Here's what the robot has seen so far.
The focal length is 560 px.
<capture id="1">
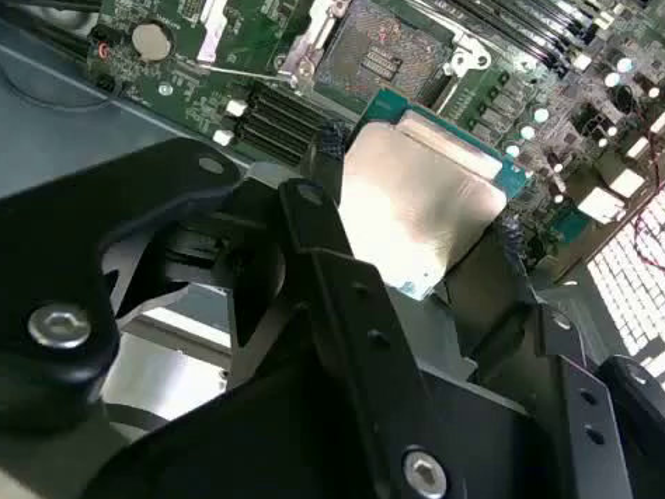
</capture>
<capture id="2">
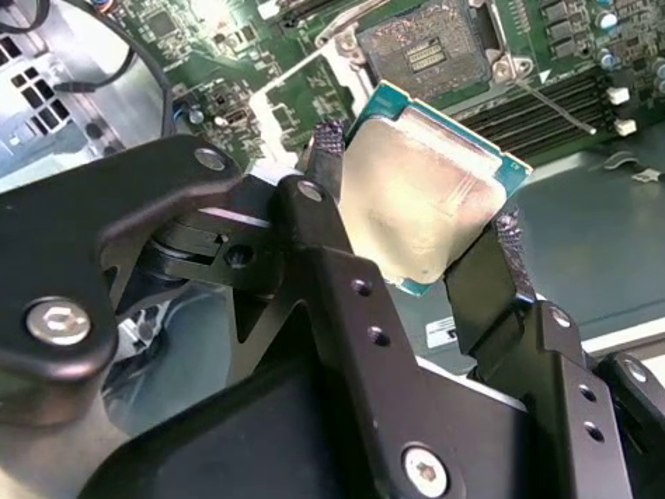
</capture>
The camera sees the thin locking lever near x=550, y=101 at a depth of 11.8 in.
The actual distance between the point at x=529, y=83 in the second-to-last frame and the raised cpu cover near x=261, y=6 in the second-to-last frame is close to 5.9 in.
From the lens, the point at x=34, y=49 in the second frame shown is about 12.8 in away.
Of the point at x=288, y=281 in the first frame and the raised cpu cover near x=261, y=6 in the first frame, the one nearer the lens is the point at x=288, y=281 in the first frame.
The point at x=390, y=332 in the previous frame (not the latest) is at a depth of 3.2 in.
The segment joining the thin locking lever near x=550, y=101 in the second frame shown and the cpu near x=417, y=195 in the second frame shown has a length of 8.0 in.
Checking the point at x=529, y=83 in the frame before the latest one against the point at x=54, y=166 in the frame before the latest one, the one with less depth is the point at x=54, y=166 in the frame before the latest one.
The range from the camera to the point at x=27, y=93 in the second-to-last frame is 11.3 in.
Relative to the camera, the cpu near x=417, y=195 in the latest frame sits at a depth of 5.4 in.
